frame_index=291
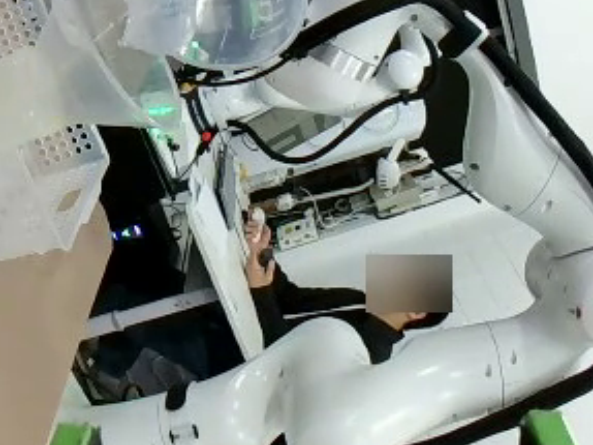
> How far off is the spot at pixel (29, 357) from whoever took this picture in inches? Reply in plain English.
The spot at pixel (29, 357) sits 23.6 inches from the camera.
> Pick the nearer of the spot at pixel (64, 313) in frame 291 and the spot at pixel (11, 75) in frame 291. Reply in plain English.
Of the spot at pixel (64, 313) in frame 291 and the spot at pixel (11, 75) in frame 291, the shallower in depth is the spot at pixel (11, 75) in frame 291.
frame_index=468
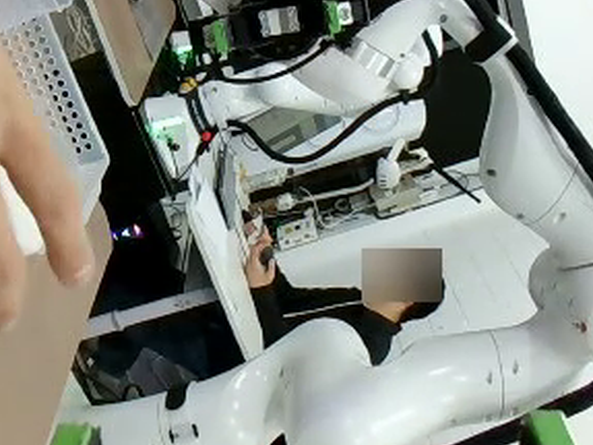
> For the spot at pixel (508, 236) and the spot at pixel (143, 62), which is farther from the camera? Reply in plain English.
Comparing the spot at pixel (143, 62) and the spot at pixel (508, 236), the more distant object is the spot at pixel (508, 236).
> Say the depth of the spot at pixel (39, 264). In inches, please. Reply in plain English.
The depth at the spot at pixel (39, 264) is 26.7 inches.
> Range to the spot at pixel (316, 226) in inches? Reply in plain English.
Seen from the camera, the spot at pixel (316, 226) lies at a depth of 194.4 inches.
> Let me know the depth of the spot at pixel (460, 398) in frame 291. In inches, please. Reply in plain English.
The spot at pixel (460, 398) in frame 291 sits 30.9 inches from the camera.
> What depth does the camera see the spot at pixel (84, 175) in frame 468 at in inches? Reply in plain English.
In camera coordinates, the spot at pixel (84, 175) in frame 468 has a depth of 27.9 inches.
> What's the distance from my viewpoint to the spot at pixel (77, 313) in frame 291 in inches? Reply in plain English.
In camera coordinates, the spot at pixel (77, 313) in frame 291 has a depth of 28.7 inches.
